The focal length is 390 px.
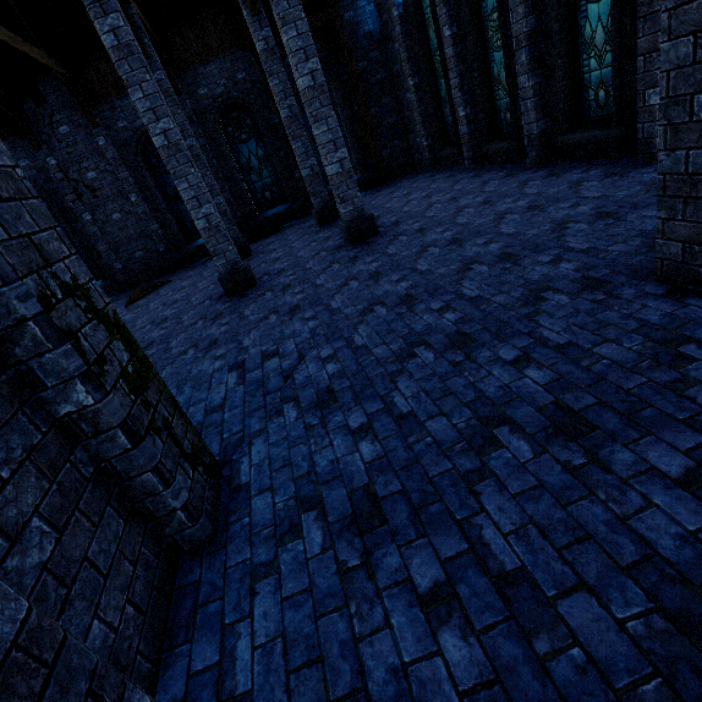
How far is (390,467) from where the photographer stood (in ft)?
9.47

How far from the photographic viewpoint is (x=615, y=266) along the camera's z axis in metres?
4.30

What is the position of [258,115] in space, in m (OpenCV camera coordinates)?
(-3.35, -8.46, 13.98)

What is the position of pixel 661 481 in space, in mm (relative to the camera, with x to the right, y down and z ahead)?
(1675, 706, 2186)

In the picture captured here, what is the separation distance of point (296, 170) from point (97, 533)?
50.1 ft

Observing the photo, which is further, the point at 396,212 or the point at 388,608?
the point at 396,212

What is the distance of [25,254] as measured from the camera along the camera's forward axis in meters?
2.03

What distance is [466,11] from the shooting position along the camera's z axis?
980 centimetres

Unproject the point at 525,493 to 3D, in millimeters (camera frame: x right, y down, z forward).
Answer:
(1035, 851, 2376)

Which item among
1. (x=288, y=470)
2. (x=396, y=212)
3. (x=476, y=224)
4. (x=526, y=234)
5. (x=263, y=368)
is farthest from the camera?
(x=396, y=212)

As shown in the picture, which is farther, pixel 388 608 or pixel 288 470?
pixel 288 470

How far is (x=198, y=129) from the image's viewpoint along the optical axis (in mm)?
13775

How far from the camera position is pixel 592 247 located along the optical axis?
15.9 feet

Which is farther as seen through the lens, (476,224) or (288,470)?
(476,224)

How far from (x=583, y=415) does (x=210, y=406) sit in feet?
12.6

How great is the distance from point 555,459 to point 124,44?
9026mm

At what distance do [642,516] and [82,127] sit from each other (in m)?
17.4

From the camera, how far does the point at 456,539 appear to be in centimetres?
226

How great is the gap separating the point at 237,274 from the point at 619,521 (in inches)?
316

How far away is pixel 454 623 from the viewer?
6.27 feet

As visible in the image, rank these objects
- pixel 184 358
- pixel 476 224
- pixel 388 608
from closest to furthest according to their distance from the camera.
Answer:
pixel 388 608
pixel 184 358
pixel 476 224

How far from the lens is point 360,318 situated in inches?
211

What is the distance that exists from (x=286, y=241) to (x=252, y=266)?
197 centimetres
